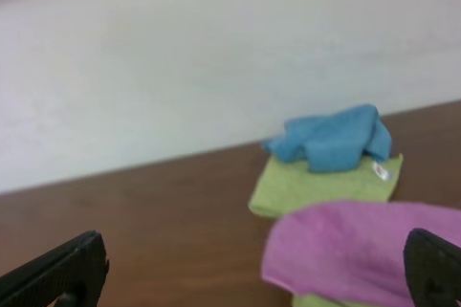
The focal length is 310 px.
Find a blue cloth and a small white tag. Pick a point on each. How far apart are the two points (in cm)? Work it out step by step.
Blue cloth: at (328, 141), depth ~ 49.1 cm
Small white tag: at (384, 174), depth ~ 45.7 cm
Offset in the image plane ~ 8.9 cm
Depth offset = 49.1 - 45.7 = 3.4 cm
Straight-line distance = sqrt(offset in the image plane**2 + depth offset**2) = sqrt(8.9**2 + 3.4**2) = 9.5 cm
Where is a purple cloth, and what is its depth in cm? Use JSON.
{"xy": [335, 245], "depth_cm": 33.1}
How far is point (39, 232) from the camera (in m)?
0.51
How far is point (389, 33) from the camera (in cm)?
59.1
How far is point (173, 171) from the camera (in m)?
0.62
